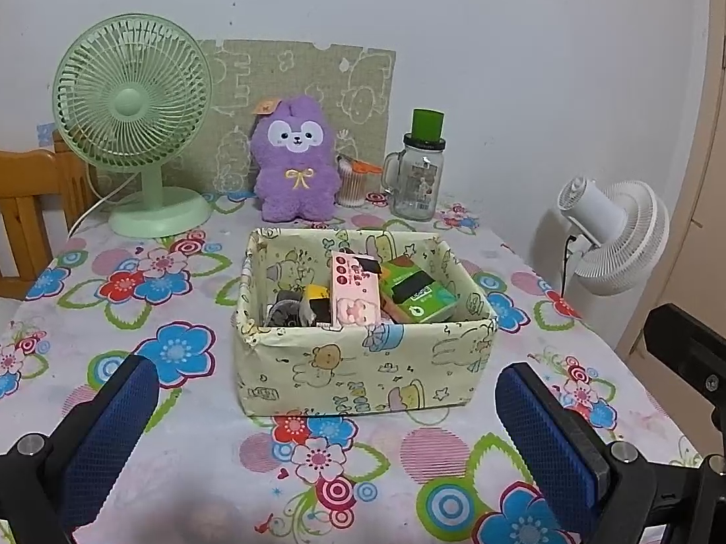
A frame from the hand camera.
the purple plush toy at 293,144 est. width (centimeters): 12
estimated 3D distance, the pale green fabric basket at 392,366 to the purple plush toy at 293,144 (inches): 17
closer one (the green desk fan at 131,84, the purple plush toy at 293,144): green desk fan
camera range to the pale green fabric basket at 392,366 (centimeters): 29
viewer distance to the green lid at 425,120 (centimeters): 62
